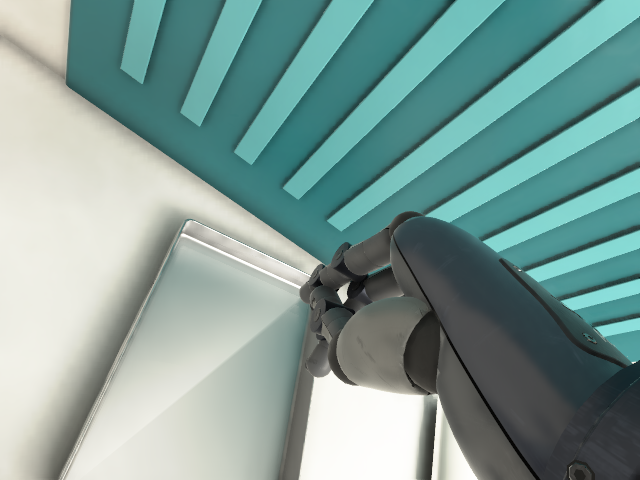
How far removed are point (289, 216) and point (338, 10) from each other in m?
0.281

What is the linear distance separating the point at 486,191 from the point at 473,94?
0.370 ft

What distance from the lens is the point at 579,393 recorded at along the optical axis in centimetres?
6.5

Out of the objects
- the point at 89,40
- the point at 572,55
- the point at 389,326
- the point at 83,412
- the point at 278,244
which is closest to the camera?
the point at 389,326

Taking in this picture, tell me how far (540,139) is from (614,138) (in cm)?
6.0

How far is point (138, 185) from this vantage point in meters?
0.458

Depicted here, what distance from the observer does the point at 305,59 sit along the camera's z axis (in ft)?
1.126

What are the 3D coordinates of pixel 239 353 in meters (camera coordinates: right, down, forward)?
(-0.100, 0.142, 0.437)

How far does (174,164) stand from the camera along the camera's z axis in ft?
1.650

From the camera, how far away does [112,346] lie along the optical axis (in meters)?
0.367

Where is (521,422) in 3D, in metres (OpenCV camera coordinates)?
(0.038, 0.034, 0.065)

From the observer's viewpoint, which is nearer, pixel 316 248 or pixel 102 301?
pixel 102 301

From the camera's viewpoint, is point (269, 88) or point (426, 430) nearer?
point (269, 88)

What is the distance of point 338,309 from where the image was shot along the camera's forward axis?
16.1cm

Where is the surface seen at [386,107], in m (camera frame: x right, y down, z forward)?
(0.067, -0.134, 0.356)

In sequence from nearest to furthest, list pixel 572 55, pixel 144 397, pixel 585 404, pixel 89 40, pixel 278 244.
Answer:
pixel 585 404 < pixel 572 55 < pixel 144 397 < pixel 89 40 < pixel 278 244

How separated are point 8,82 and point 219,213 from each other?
28.7 centimetres

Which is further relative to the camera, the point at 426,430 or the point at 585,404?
the point at 426,430

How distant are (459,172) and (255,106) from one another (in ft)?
0.800

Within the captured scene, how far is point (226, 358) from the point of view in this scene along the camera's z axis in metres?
0.425

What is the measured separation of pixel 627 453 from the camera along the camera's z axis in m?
0.050

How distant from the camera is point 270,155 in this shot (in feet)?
1.476

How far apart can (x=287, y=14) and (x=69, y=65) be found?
30.2 cm
